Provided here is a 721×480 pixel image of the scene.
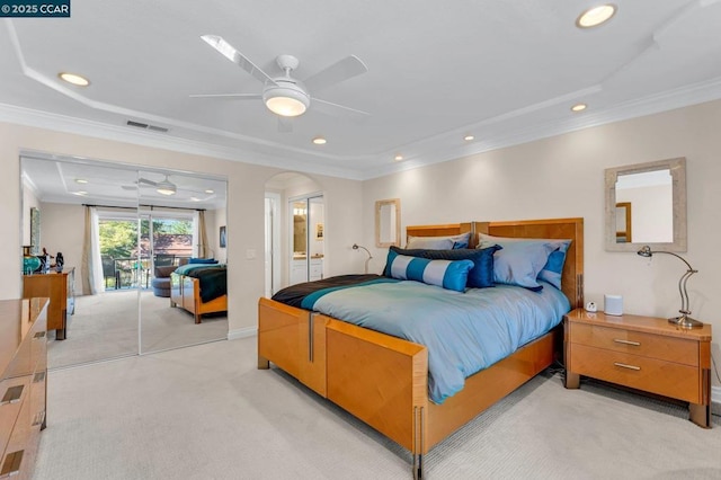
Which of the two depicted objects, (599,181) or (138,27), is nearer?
(138,27)

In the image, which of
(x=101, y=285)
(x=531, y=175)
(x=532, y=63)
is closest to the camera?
(x=532, y=63)

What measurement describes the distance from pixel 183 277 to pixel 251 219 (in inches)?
46.6

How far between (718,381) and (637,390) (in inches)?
20.2

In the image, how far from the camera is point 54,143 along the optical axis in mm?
3090

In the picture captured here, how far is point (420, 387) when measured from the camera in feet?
5.66

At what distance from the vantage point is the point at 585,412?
7.75ft

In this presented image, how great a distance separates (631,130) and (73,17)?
165 inches

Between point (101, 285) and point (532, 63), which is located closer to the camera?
point (532, 63)

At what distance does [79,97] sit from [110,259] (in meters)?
3.07

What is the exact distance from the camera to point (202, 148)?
12.9 ft

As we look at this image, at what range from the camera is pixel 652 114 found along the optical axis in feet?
9.06

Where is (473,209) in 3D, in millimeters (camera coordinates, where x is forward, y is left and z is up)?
(4027, -1431, 391)

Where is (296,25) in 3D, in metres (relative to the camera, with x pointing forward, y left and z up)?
(1.85, 0.37, 1.24)

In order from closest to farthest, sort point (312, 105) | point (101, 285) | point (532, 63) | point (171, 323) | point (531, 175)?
point (532, 63), point (312, 105), point (531, 175), point (171, 323), point (101, 285)

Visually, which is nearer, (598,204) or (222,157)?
(598,204)

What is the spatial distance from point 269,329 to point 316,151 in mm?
2488

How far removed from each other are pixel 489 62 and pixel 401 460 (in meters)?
2.65

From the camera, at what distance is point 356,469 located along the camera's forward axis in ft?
5.86

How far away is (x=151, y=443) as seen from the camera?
2.01m

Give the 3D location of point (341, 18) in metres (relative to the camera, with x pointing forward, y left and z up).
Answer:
(1.80, 0.11, 1.25)

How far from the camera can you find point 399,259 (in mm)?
3629

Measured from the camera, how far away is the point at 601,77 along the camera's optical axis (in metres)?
2.45
